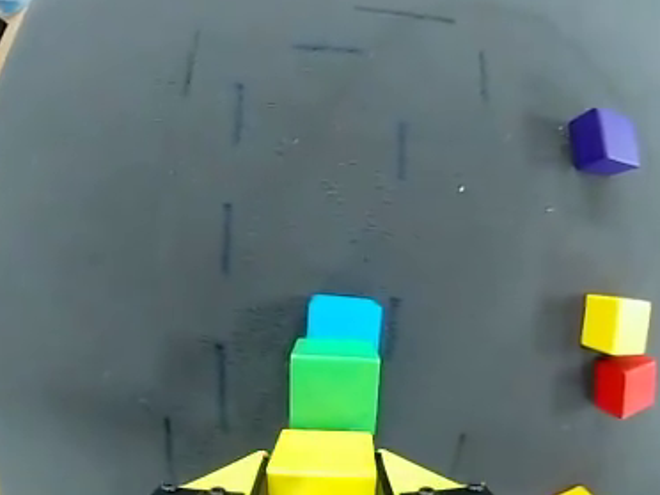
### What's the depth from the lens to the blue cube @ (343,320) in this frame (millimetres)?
about 149 millimetres

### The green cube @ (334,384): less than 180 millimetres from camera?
yes

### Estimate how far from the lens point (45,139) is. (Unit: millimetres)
about 184 millimetres

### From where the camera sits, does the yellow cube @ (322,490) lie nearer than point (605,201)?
yes

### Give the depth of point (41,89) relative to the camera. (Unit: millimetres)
about 186 millimetres

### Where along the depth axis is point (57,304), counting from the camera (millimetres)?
about 178 millimetres

